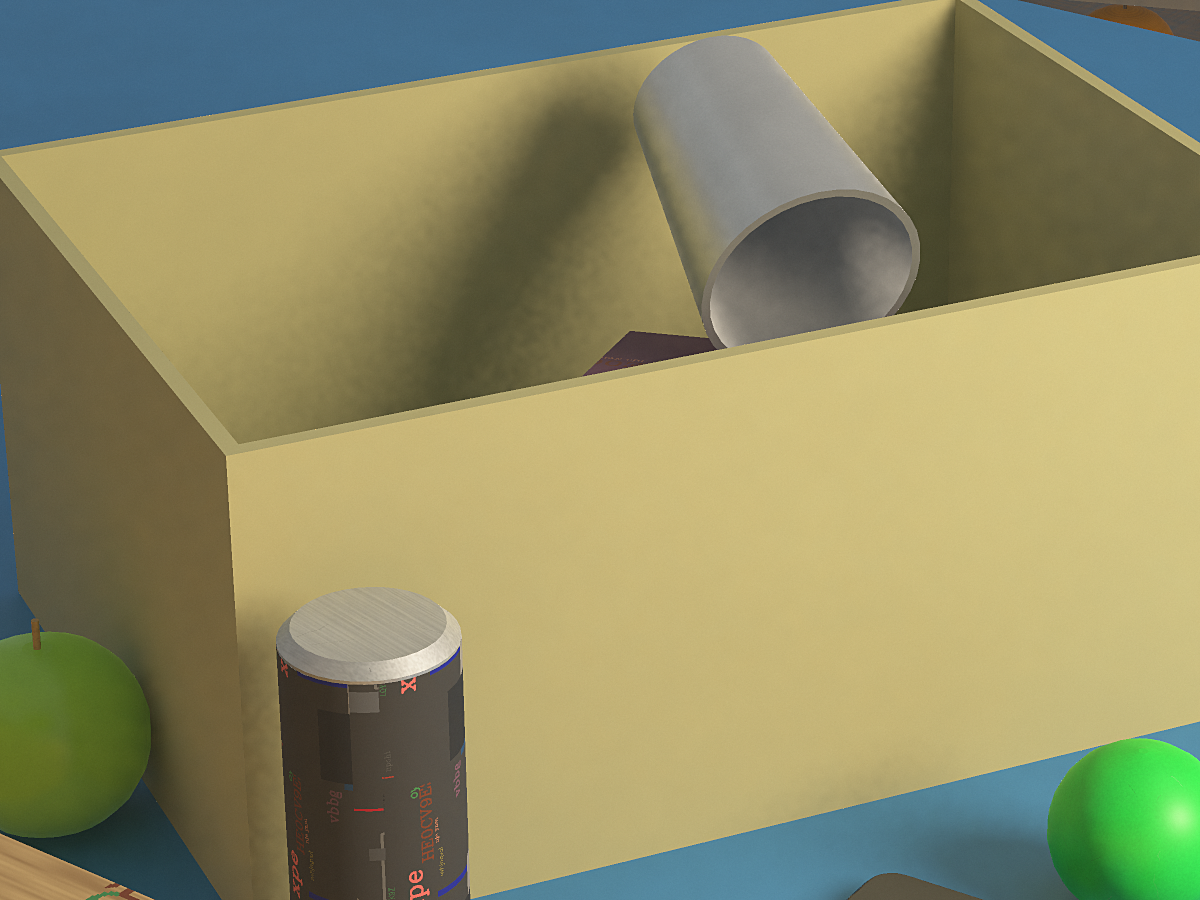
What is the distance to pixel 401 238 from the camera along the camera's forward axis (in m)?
1.46

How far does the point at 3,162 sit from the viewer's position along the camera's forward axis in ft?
4.54

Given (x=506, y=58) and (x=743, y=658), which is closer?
(x=743, y=658)

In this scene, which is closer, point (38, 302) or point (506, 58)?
point (38, 302)

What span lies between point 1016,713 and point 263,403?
309 mm

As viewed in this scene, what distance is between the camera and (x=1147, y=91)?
1.90 m

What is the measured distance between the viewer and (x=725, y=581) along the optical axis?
4.155 ft

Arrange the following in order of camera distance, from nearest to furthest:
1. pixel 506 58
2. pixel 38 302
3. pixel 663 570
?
pixel 663 570 < pixel 38 302 < pixel 506 58

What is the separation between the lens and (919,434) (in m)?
1.27

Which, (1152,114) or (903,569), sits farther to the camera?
(1152,114)

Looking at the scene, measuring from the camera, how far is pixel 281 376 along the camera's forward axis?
1467 mm

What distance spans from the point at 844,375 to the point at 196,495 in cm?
20.3

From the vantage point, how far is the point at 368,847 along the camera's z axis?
1161mm

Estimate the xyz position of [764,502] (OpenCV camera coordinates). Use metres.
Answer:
(0.051, 0.016, 1.260)

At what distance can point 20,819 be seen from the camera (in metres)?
1.29

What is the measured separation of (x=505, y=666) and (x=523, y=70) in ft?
0.96

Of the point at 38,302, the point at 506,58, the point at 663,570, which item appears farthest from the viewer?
the point at 506,58

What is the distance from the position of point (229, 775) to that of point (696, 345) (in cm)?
27.1

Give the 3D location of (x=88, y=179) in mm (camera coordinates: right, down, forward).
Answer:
(-177, -94, 1405)

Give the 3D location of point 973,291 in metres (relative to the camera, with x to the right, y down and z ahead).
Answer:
(0.143, -0.061, 1.551)

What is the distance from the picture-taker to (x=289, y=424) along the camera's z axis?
147.7 centimetres

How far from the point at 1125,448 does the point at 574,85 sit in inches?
10.72

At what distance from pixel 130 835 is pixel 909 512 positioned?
272mm
